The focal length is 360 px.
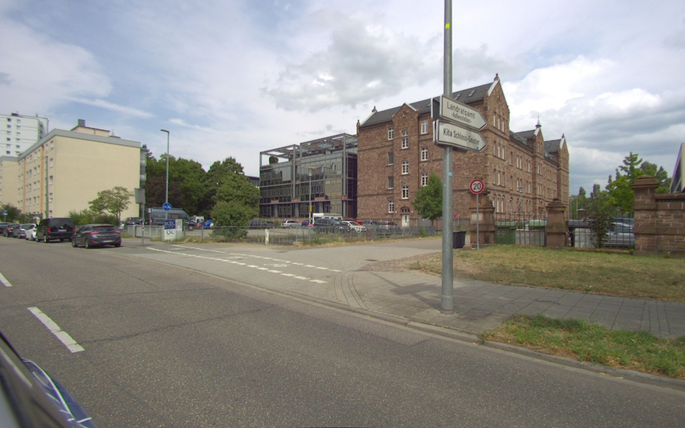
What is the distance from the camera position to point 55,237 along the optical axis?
90.7ft

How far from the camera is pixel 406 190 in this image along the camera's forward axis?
179 ft

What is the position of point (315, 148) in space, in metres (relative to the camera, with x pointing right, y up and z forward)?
(-4.58, 13.37, 75.74)

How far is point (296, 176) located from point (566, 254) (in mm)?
63812

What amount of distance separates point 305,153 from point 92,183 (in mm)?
39355

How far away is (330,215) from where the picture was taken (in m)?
53.9

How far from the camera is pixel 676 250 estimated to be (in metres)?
12.5

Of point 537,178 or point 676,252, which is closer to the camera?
point 676,252

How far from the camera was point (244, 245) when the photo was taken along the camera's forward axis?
23.1 metres

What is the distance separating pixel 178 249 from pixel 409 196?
39.5 m

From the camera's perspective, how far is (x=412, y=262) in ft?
43.4

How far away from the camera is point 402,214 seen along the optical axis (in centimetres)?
5502

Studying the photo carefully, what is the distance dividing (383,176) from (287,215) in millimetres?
24707

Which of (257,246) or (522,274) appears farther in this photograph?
(257,246)

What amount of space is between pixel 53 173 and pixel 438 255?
65166 millimetres

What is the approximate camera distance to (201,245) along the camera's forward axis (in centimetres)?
2273

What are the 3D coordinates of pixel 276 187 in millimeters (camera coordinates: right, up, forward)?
(-13088, 5297, 76841)

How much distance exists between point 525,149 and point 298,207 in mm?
43482

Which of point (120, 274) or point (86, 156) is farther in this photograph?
point (86, 156)

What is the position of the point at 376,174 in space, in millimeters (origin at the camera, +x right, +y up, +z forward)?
(6531, 6088, 59107)

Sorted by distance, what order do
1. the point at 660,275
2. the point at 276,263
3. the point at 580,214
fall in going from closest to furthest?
the point at 660,275, the point at 276,263, the point at 580,214

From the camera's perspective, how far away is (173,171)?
71.4 meters

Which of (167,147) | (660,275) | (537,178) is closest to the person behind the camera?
(660,275)
